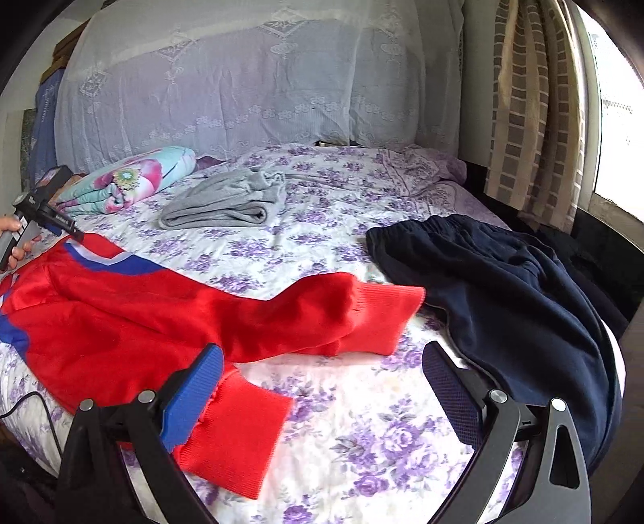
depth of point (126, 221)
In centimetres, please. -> 42.8 cm
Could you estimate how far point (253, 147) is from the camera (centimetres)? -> 78.3 cm
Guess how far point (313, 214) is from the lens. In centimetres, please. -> 48.2 cm
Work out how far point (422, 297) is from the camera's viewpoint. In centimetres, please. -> 16.2 cm
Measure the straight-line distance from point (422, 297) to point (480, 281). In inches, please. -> 5.3 in
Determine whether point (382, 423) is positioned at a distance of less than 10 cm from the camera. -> no
